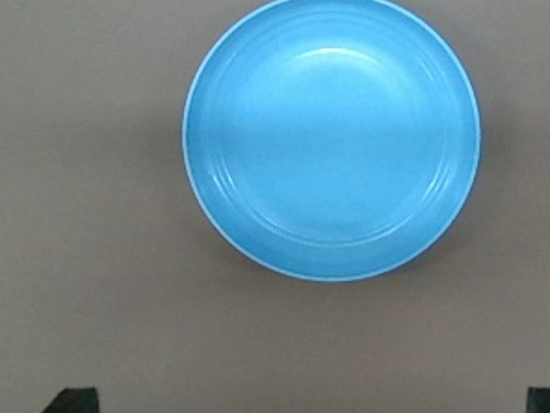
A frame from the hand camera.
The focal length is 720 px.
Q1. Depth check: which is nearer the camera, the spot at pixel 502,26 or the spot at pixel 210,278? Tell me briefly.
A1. The spot at pixel 502,26 is nearer.

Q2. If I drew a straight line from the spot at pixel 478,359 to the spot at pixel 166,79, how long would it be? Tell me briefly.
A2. roughly 12.0 in

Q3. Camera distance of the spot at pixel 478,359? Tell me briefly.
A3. That's 21.2 in.

